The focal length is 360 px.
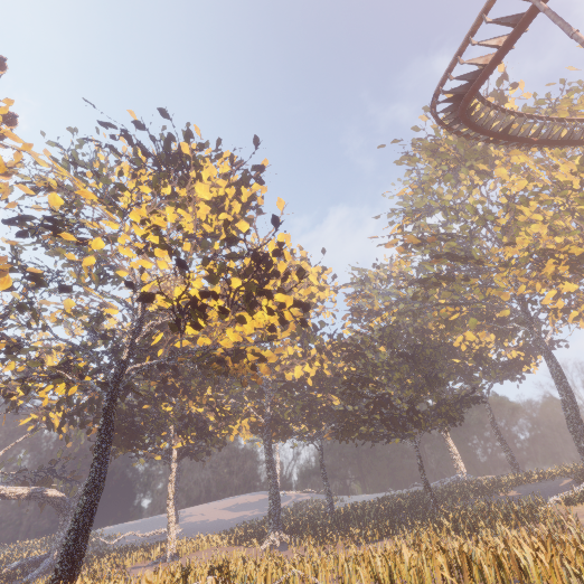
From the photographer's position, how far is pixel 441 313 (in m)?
38.3

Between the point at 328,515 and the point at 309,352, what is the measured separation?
62.8 ft

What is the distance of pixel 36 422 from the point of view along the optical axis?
1870 inches

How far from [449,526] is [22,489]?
47019mm

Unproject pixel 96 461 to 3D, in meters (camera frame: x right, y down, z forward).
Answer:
(-10.65, 9.19, 20.22)

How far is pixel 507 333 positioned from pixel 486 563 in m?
39.1

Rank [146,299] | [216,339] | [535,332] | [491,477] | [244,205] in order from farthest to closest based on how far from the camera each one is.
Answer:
1. [491,477]
2. [535,332]
3. [244,205]
4. [216,339]
5. [146,299]

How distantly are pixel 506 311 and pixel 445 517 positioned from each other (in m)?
19.1

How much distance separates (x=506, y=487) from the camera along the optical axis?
4008cm

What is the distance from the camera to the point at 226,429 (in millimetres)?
42814

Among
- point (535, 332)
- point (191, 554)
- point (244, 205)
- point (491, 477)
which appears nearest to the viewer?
point (244, 205)

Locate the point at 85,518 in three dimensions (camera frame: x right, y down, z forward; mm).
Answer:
(-10247, 11188, 18556)

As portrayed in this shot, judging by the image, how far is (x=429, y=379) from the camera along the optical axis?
34.5m

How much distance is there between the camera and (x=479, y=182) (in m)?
41.6

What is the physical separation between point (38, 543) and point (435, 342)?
78925 mm

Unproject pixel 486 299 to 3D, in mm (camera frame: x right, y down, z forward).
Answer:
(18588, 597, 34154)

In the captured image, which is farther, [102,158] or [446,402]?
[446,402]

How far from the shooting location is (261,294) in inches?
824

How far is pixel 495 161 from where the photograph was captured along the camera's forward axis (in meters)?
38.3

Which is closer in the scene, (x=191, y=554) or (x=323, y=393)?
(x=191, y=554)

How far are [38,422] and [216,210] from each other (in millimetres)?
36969

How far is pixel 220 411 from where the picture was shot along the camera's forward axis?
40.6 m

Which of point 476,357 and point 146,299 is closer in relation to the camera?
point 146,299
